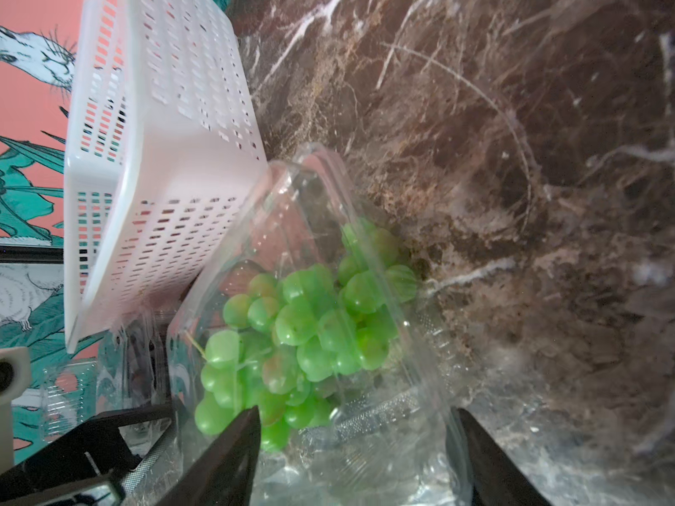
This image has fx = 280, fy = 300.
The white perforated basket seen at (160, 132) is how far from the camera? ~15.1 centimetres
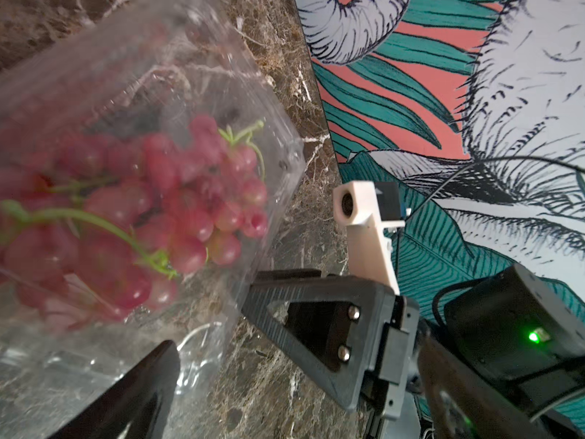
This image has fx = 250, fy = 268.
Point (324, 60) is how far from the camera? ~41.2 centimetres
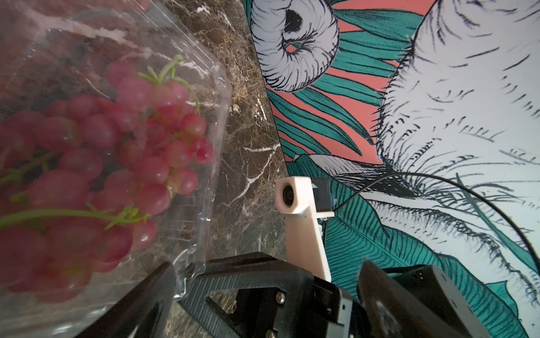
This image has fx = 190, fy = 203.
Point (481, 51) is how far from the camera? ~27.2 centimetres
